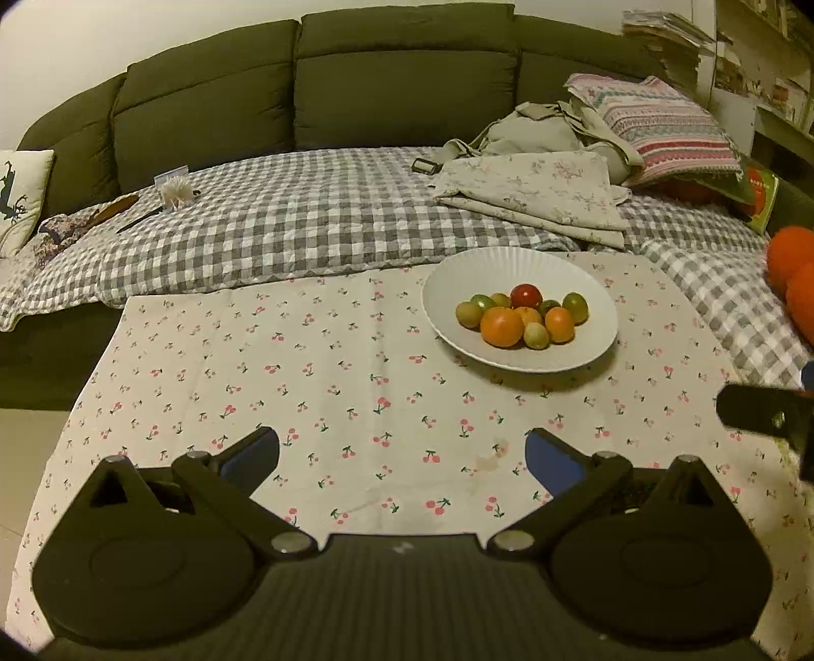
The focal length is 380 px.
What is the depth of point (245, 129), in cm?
80.2
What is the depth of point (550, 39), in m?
0.732
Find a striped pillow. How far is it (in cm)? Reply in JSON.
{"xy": [676, 139], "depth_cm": 50.1}
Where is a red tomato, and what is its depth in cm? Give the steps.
Pixel: (524, 295)
Edge pixels: (510, 295), (542, 296)
Size in the image = √((542 − 510)² + (296 − 295)²) = 32 px
Real size ≈ 3.5 cm
Depth = focal length × real size ÷ size in the image = 380 × 3.5 ÷ 32 = 41.6 cm
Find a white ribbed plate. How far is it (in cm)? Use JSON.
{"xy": [487, 271], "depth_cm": 44.1}
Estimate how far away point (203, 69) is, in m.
0.735
